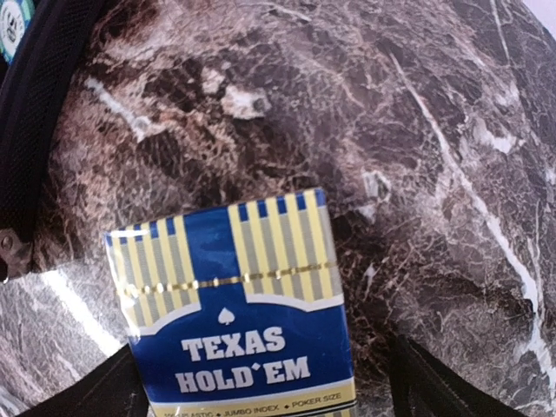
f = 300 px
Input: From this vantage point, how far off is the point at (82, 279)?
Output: 9.8 cm.
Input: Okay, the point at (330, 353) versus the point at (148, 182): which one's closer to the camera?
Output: The point at (330, 353).
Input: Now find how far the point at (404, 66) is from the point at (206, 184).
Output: 8.8 cm.
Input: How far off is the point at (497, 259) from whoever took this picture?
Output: 9.6 cm.
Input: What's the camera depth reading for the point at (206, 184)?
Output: 9.8 cm.
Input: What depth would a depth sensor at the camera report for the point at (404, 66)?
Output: 9.9 cm.
